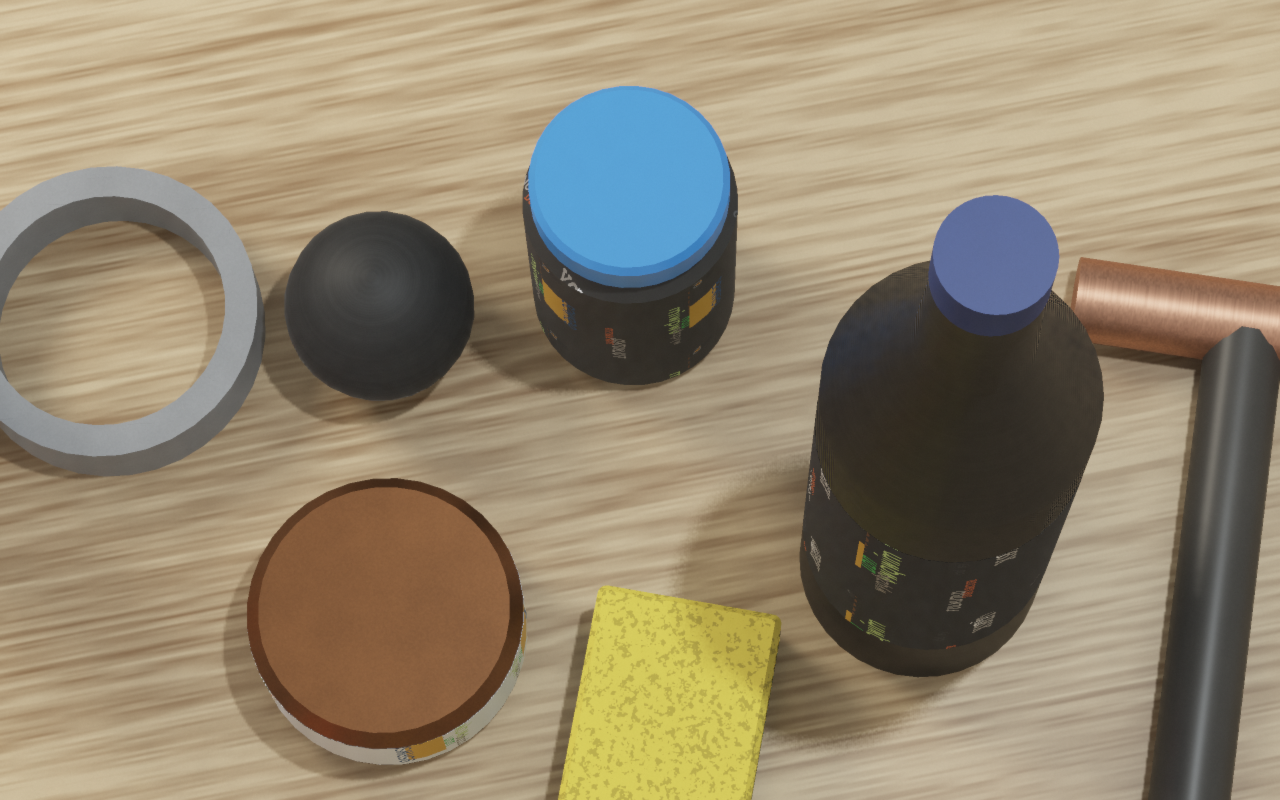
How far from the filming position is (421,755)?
1.135 m

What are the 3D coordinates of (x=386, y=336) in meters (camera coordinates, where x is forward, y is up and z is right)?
(1.130, 0.019, -0.078)

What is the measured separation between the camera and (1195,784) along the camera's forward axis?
1.117 m

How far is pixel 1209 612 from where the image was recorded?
1.132 m

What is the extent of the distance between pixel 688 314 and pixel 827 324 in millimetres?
80

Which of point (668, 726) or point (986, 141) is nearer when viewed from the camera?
point (668, 726)

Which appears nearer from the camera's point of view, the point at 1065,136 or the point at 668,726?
the point at 668,726

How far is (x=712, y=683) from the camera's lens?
3.692ft

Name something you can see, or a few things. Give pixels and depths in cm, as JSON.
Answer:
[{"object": "bottle", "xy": [948, 446], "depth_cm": 94.9}]

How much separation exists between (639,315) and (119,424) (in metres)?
0.173

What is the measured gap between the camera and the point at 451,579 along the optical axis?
44.40 inches

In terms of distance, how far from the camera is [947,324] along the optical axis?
89.4cm

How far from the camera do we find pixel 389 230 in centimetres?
114.0

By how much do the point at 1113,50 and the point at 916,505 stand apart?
29.2 centimetres

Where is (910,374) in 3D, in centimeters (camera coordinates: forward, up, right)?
(94.0, 0.7, 6.9)

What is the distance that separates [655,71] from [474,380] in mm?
121

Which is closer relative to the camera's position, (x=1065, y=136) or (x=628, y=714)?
(x=628, y=714)

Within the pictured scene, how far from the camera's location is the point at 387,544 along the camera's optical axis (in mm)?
1131
